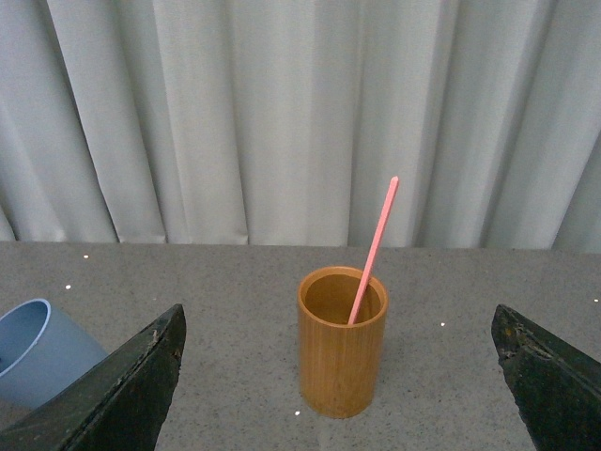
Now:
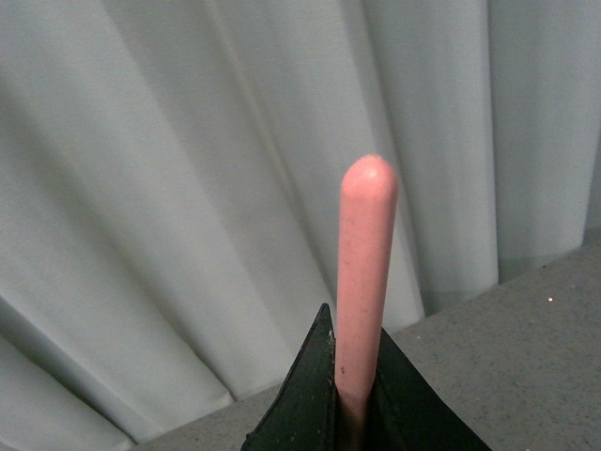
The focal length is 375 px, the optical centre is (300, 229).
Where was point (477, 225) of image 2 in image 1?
[476, 189]
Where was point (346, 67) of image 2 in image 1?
[433, 21]
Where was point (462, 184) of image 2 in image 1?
[478, 151]
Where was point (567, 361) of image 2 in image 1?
[498, 296]
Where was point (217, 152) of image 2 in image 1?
[332, 39]
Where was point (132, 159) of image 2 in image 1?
[279, 22]
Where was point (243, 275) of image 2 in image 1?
[305, 137]
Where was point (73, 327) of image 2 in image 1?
[188, 115]
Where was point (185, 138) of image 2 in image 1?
[319, 19]
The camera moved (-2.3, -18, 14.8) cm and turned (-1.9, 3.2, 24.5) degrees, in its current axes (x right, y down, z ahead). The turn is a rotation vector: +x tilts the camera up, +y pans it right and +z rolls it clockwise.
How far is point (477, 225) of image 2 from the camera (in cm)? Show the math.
In image 1: (476, 189)
Lens distortion: small
With the camera's turn undone = (476, 189) rotated by (1.9, -3.2, -24.5) degrees = (419, 114)
Parallax in y = 114 - 225 = -111 px
Pixels from centre = 114 - 229 = -115 px
Depth = (focal length * move down - pixels from centre * move ahead) / parallax = (375 * (-18) - (-115) * 14.8) / (-111) = (-6750 - (-1702)) / (-111) = -5048 / (-111) = 45.5 cm
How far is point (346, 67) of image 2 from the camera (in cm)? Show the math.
In image 1: (433, 21)
Lens distortion: small
With the camera's turn undone = (433, 21) rotated by (1.9, -3.2, -24.5) degrees = (312, -26)
Parallax in y = -26 - 67 = -93 px
Pixels from centre = -26 - 229 = -255 px
Depth = (focal length * move down - pixels from centre * move ahead) / parallax = (375 * (-18) - (-255) * 14.8) / (-93) = (-6750 - (-3774)) / (-93) = -2976 / (-93) = 32.0 cm
